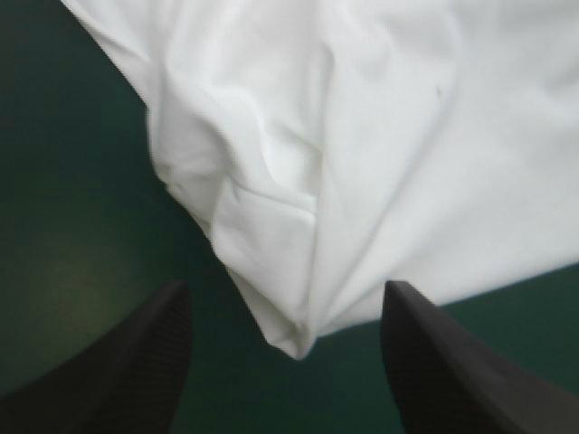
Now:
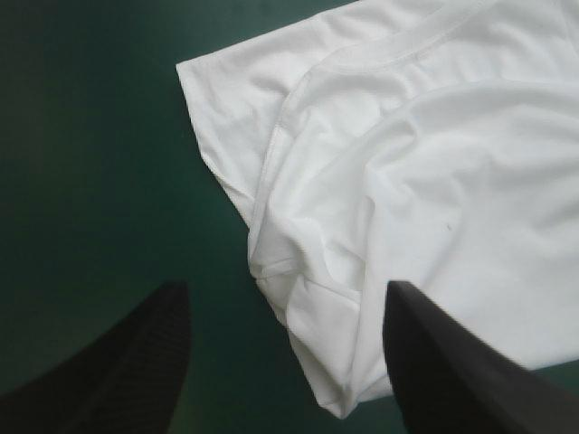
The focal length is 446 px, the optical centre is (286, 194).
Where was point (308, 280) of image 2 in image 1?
[240, 186]
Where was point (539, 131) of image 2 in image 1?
out of view
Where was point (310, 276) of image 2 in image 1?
[242, 180]
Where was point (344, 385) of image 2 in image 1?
[298, 322]
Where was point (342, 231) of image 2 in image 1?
[288, 105]
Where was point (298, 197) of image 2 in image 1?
[215, 53]
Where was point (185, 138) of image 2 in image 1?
out of view
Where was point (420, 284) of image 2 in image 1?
[397, 174]
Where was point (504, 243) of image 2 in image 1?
[510, 110]
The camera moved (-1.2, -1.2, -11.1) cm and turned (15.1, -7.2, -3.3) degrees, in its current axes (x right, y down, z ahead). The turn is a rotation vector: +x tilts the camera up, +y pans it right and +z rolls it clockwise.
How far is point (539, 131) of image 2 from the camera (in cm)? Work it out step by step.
In image 1: out of view, so can't triangulate
Depth by eye ≈ 35.1 cm
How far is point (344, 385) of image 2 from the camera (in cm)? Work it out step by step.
In image 1: (298, 322)
Lens distortion: small
Without the rotation = (298, 322) rotated by (-15.1, 7.2, 3.3) degrees = (348, 468)
Shift in y = 468 − 385 = 83 px
Pixels from centre = 468 − 194 = 274 px
Depth = (focal length × move down − pixels from centre × move ahead) ÷ shift = (446 × (-1.2) − 274 × (-11.1)) ÷ 83 = (-535.2 − (-3041.4)) ÷ 83 = 2506.2 ÷ 83 = 30.2 cm
